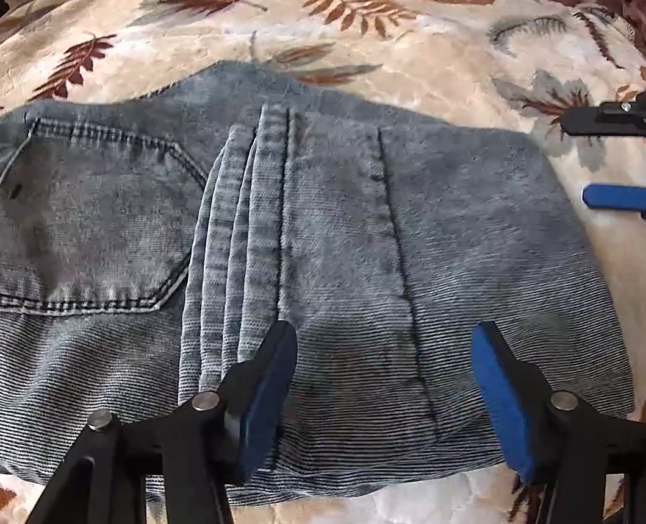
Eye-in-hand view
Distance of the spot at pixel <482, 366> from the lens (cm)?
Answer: 9.9 cm
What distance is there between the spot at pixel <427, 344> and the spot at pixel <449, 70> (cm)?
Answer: 22.4 cm
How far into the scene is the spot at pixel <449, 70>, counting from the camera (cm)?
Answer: 25.4 cm
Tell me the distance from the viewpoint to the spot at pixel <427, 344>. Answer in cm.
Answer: 13.7 cm
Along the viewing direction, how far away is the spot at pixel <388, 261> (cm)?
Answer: 15.4 cm
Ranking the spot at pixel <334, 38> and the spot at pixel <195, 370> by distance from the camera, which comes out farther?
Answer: The spot at pixel <334, 38>
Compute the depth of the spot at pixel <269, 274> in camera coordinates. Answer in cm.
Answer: 14.6 cm
